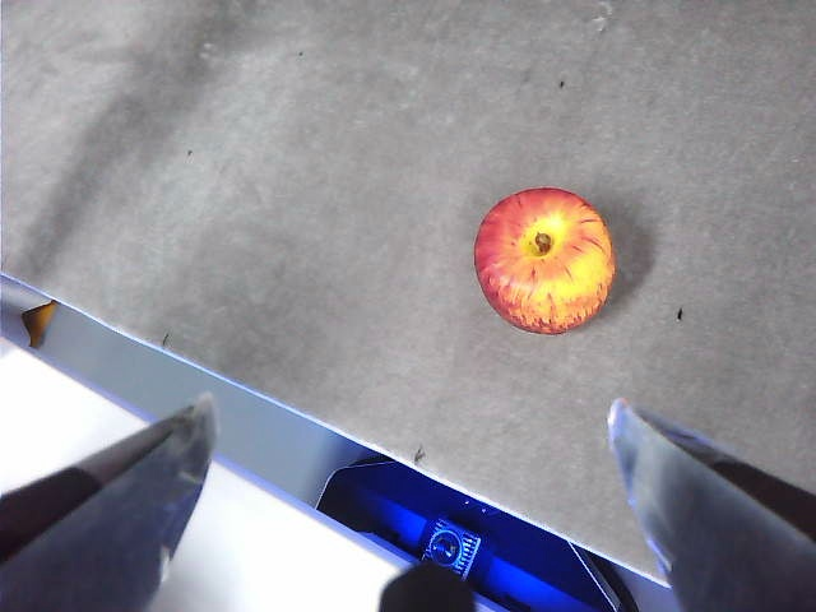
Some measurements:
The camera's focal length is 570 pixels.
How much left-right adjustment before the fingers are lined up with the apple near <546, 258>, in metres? 0.062 metres right.
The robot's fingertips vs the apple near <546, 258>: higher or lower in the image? Lower.
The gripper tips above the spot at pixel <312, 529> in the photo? Yes.
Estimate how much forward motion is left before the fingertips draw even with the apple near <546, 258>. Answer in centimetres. ~14.9 centimetres.
